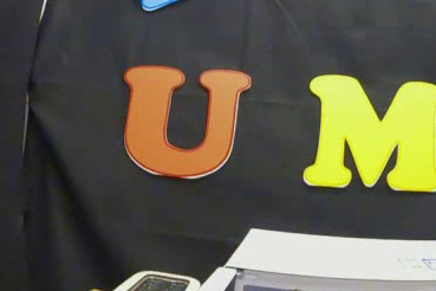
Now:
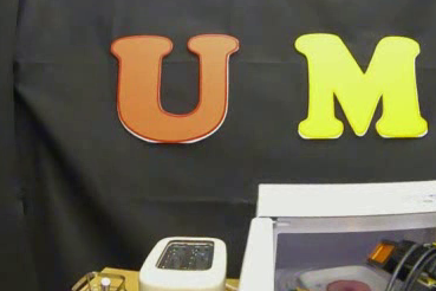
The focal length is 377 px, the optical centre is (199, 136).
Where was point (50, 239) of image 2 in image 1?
[48, 255]
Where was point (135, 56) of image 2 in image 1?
[147, 86]
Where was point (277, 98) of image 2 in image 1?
[285, 140]
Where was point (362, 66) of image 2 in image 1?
[379, 112]
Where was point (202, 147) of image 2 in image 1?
[204, 184]
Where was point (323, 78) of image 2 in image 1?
[335, 123]
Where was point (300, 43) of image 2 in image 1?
[315, 84]
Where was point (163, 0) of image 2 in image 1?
[180, 31]
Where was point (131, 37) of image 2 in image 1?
[145, 66]
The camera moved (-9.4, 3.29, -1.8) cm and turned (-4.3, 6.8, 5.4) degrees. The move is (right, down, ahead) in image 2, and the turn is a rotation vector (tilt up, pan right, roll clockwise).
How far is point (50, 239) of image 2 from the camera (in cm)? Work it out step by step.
In image 1: (48, 255)
Lens distortion: too large to triangulate
Estimated depth: about 89.9 cm
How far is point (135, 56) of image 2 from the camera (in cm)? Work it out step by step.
In image 1: (147, 86)
Lens distortion: too large to triangulate
Estimated depth: about 90.5 cm
